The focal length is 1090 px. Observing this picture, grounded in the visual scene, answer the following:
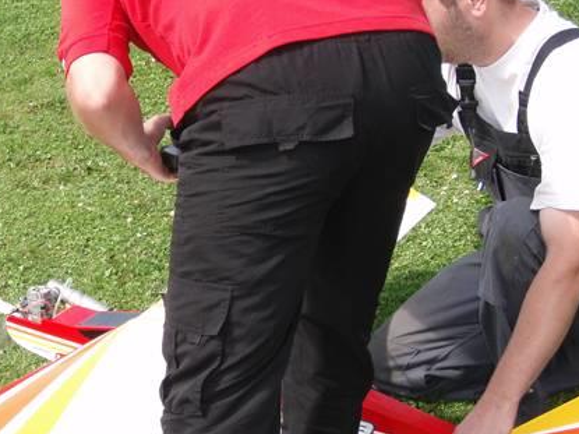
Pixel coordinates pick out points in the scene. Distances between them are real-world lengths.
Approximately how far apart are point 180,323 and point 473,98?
64.3 inches

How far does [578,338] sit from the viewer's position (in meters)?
3.68

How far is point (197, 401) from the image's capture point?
8.13ft

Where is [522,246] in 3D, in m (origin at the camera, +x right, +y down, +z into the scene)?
(0.71, 0.09, 3.39)

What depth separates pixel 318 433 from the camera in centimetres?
302

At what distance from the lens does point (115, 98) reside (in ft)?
8.17

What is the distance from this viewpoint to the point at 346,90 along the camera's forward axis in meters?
2.38

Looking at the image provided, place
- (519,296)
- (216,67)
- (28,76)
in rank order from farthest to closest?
(28,76) > (519,296) > (216,67)

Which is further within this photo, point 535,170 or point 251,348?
point 535,170

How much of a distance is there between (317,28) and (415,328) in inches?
74.4

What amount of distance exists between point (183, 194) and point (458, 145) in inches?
141

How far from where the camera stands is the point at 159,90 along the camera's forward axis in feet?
22.3

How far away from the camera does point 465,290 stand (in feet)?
13.5

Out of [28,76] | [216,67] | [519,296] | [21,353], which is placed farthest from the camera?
[28,76]

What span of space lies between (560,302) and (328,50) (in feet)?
3.59

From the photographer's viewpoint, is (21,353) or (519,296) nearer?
(519,296)

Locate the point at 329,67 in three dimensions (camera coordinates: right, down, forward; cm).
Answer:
(9, -32, 237)

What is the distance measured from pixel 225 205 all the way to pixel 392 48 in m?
0.51

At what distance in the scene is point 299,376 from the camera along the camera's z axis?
2.93m

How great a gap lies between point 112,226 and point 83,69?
9.21 ft

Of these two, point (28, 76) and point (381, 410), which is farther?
point (28, 76)

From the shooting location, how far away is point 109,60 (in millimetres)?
2513

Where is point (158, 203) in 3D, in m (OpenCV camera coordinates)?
(-0.66, -0.07, 5.46)
